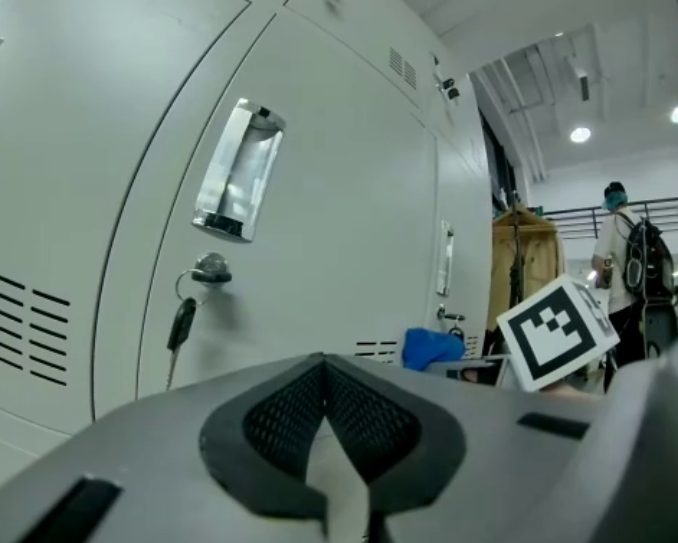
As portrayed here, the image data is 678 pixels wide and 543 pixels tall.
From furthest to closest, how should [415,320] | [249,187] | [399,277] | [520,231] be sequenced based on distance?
[520,231] → [415,320] → [399,277] → [249,187]

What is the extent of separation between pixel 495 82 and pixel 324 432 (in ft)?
18.94

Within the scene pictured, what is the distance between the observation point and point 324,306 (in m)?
0.19

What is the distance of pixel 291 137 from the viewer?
159 millimetres

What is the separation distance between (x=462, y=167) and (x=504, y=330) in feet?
1.17

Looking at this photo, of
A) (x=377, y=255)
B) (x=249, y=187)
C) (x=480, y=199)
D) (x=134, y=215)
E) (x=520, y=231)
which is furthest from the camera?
(x=520, y=231)

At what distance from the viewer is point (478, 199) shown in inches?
16.57

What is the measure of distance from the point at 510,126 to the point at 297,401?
6.39 metres

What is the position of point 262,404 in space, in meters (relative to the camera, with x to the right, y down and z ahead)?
(-0.026, 0.047, 0.069)

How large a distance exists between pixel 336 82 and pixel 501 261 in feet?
5.09

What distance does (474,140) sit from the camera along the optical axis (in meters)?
0.45

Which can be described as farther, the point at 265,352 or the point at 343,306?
the point at 343,306

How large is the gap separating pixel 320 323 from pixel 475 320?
0.37m

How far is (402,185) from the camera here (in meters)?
0.25

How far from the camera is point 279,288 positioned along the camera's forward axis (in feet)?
0.53

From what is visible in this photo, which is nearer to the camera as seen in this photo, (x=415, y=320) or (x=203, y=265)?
(x=203, y=265)

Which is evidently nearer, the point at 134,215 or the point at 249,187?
the point at 134,215

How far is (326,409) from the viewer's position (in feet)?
0.35

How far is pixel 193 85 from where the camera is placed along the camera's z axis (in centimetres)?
10.7

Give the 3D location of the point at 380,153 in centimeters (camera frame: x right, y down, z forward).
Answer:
(5.0, -13.4, 22.5)

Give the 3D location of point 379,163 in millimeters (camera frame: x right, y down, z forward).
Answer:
(47, -120, 224)

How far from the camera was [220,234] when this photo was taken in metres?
0.13

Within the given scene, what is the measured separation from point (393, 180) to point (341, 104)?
0.10m
